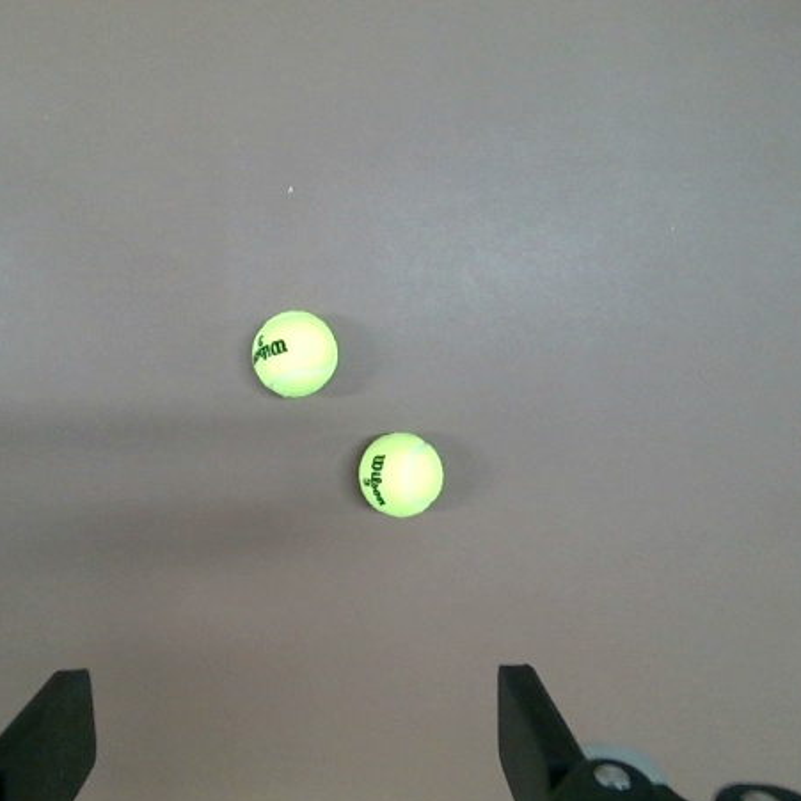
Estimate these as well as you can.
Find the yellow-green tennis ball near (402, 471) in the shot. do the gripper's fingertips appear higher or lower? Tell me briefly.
The gripper's fingertips are lower in the shot.
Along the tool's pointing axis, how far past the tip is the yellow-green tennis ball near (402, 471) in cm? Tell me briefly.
37.2 cm from the fingertips.
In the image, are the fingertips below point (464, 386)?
Yes.
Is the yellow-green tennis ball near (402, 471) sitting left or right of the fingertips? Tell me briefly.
Right, as far as I can tell.
